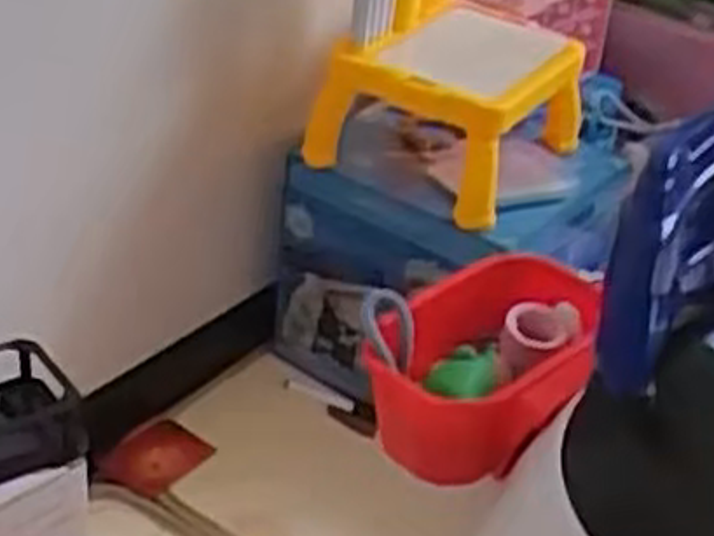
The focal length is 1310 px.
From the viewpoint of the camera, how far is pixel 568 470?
0.73 m

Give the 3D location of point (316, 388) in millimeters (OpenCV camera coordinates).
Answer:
(-38, 115, 1245)

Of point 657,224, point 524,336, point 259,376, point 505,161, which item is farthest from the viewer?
point 259,376

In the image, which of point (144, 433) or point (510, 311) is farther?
point (144, 433)

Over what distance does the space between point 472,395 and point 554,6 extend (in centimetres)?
53.6

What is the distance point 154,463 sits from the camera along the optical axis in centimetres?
114.2

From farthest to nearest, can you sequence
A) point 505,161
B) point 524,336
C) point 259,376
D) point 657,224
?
point 259,376 → point 505,161 → point 524,336 → point 657,224

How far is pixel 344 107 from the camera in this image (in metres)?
1.10

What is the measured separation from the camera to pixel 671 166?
64.5cm

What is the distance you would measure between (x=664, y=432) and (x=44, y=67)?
1.287 ft

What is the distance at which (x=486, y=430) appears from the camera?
0.83 meters

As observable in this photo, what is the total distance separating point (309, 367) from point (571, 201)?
30.4cm

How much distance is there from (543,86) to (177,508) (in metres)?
0.46

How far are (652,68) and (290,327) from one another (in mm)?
454

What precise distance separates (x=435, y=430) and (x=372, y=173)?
37.5 cm

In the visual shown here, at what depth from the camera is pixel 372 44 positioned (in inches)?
41.20

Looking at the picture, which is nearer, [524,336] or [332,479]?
[524,336]

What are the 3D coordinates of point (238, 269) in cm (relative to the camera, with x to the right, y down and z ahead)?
(-10.7, 0.2, 117.7)

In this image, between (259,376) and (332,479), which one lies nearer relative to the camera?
(332,479)

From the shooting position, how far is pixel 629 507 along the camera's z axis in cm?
72.7

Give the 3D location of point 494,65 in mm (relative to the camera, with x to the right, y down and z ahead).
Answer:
(123, -182, 1185)

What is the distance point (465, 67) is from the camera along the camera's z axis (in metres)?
1.19

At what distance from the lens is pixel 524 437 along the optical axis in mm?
831
